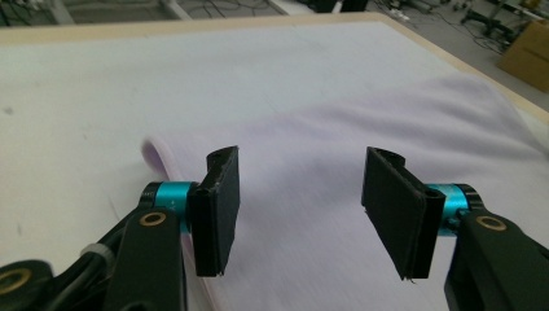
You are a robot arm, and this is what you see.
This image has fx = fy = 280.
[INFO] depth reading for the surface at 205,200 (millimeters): 71
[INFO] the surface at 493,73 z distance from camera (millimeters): 2164
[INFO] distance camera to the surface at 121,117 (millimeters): 214
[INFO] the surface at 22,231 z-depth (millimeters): 146
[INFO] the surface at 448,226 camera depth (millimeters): 75
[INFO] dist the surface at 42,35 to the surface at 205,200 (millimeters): 324
